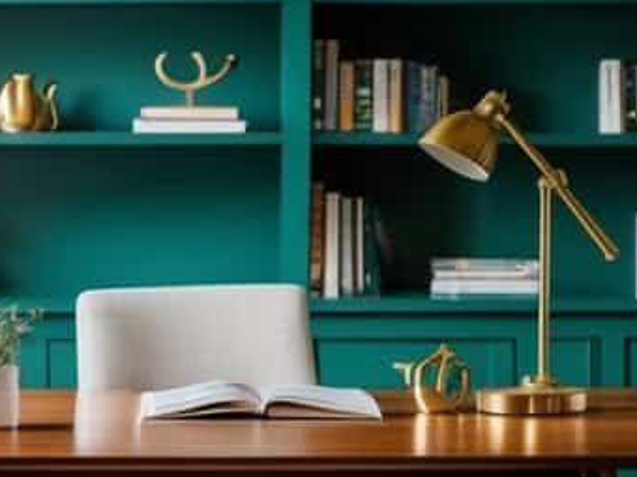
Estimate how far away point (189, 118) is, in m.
5.469
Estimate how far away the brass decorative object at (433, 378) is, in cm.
391.4
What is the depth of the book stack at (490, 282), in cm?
539.1
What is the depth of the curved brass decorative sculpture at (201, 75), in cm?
563.3
